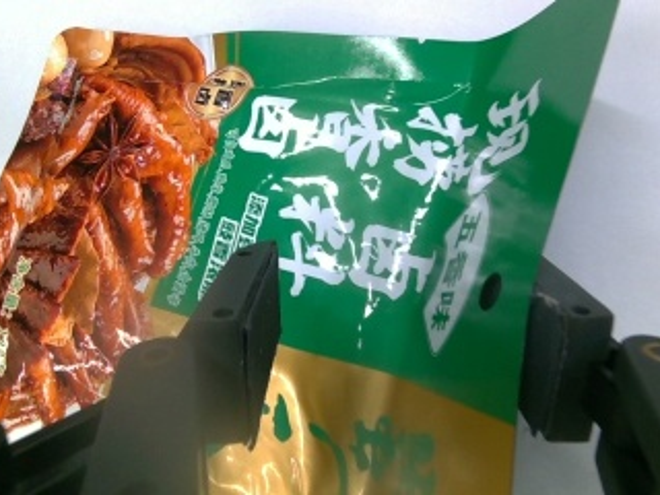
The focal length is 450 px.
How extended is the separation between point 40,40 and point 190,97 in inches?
4.59

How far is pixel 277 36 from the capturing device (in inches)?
6.34

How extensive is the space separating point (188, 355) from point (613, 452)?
0.221ft

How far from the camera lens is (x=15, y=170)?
18.4 centimetres

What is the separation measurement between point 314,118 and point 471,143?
0.182 feet

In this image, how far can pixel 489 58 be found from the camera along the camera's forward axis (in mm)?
115

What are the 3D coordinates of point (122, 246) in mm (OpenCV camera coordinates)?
(-69, 0, 151)

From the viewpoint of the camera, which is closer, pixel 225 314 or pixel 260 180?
pixel 225 314

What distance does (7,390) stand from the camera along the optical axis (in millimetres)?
157

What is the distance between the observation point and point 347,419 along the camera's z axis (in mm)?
122

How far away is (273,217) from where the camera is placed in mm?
138

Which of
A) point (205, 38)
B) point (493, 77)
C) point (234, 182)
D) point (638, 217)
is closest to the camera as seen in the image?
point (493, 77)

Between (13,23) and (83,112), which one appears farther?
(13,23)

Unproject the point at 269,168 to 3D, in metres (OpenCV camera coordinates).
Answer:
(-0.019, -0.025, 0.144)

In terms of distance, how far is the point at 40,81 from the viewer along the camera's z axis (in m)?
0.194

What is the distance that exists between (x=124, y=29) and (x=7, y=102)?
0.069 m

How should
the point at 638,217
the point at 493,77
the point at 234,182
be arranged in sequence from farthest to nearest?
the point at 234,182 > the point at 638,217 > the point at 493,77

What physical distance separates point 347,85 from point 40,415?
0.494 ft

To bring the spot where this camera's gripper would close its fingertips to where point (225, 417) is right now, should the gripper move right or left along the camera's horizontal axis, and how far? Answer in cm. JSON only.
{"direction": "left", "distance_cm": 2.9}

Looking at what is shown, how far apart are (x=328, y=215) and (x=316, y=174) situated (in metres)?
0.014

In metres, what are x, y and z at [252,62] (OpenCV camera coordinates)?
(-0.028, -0.066, 0.160)

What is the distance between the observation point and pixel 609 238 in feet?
0.400

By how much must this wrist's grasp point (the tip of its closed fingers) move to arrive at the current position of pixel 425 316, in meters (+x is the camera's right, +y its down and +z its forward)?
(0.015, 0.010, 0.008)

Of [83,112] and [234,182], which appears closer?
[234,182]

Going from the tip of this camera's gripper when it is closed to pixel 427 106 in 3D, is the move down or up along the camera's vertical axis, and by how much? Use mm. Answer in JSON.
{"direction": "up", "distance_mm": 51}

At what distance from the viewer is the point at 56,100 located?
7.33 inches

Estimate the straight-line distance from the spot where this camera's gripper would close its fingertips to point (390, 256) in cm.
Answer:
1.8
